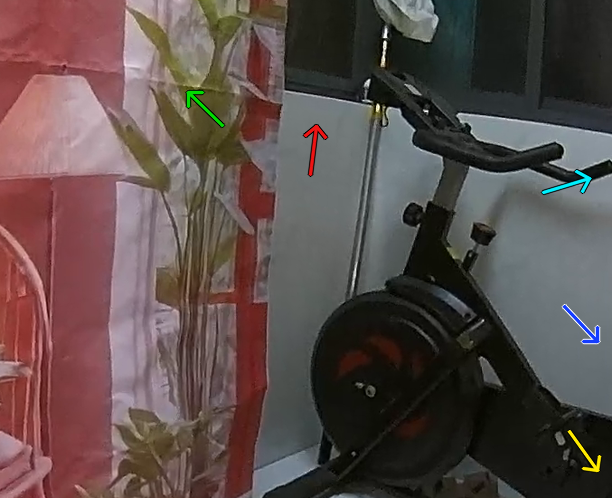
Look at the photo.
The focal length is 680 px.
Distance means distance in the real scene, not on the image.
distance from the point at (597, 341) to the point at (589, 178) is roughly thirty-eight centimetres
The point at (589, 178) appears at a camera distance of one hundred forty-four centimetres.
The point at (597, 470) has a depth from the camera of one hundred twenty-four centimetres.
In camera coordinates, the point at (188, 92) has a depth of ninety-three centimetres.
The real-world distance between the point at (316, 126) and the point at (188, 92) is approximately eighty-two centimetres.
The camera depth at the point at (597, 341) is one hundred fifty-one centimetres.
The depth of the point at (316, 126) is one hundred seventy-two centimetres.
